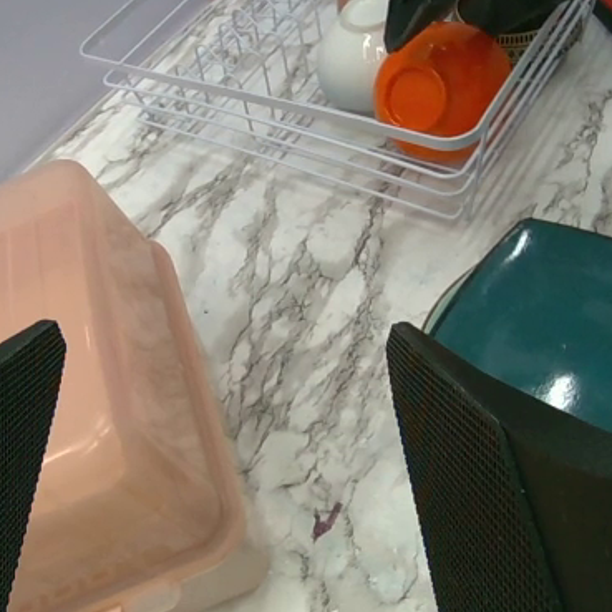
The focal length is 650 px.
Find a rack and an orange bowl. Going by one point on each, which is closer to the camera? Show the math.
Rack: at (211, 63), depth: about 75.9 cm
Orange bowl: at (437, 88), depth: about 47.2 cm
Compare the depths: 47.2 < 75.9
Closer to the camera: orange bowl
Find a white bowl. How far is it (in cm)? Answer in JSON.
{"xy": [352, 52], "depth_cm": 56.2}
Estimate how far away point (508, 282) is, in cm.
42.3
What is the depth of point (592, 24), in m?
0.607
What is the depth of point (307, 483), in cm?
42.0
